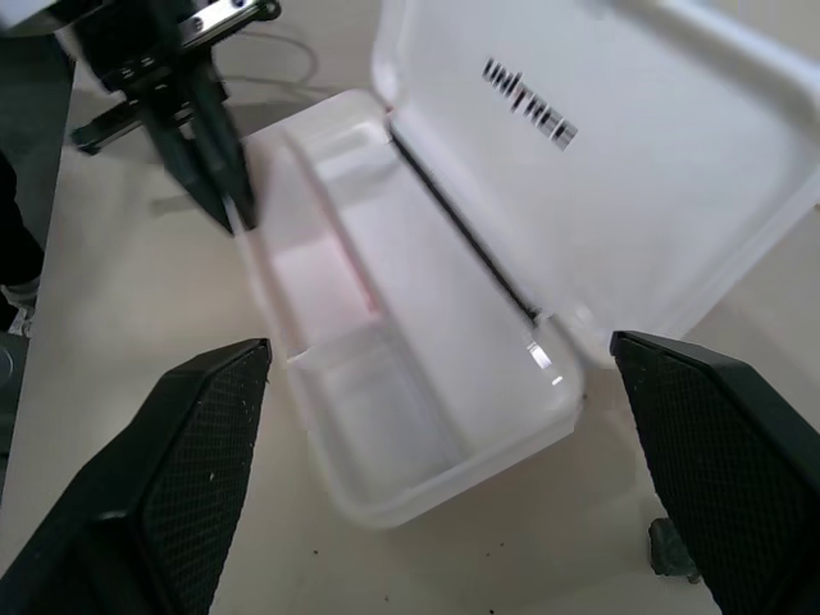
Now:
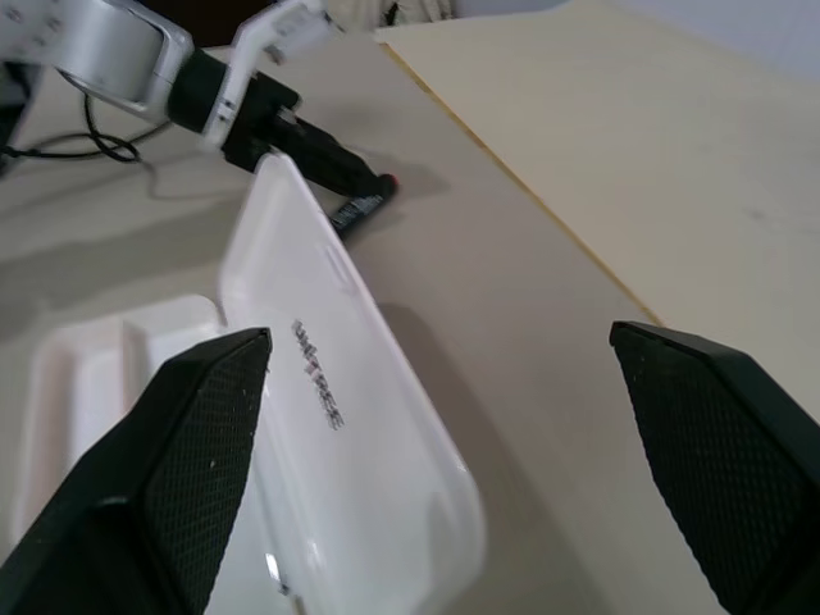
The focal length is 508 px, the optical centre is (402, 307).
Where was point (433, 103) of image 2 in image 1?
out of view
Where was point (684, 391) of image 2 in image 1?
on the gripper
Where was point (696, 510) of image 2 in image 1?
on the gripper
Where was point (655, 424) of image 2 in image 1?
on the gripper
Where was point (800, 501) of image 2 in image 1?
on the gripper
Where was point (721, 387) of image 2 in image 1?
on the gripper
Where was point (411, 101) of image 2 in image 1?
out of view
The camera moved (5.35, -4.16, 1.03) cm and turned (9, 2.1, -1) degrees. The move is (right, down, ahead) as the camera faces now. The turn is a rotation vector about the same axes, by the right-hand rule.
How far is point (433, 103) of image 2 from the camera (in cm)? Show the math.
Same point in image 1: out of view, so can't triangulate
Depth: about 51.7 cm
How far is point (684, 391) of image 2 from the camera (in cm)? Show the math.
Same point in image 1: it moves with the camera, so can't triangulate
Depth: about 7.7 cm
